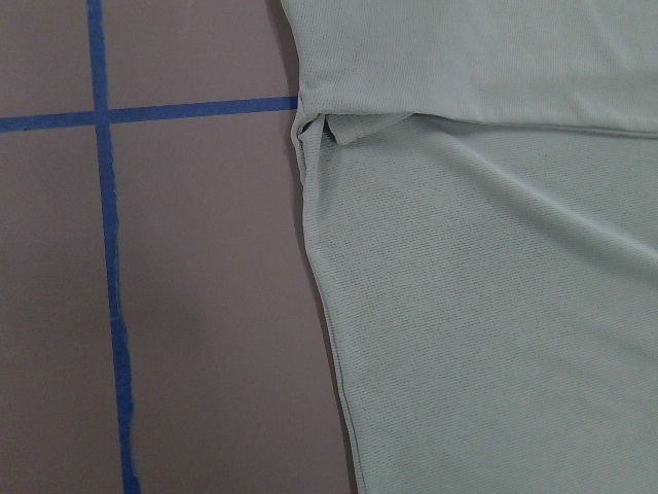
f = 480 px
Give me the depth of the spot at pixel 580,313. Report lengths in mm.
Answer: 343
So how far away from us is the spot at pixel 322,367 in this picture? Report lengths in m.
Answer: 0.316
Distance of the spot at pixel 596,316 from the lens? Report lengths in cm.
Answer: 34.4
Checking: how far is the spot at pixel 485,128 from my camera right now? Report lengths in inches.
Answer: 14.1
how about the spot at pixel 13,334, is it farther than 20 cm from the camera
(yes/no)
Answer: Yes.
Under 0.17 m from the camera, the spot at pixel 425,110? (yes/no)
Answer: No.
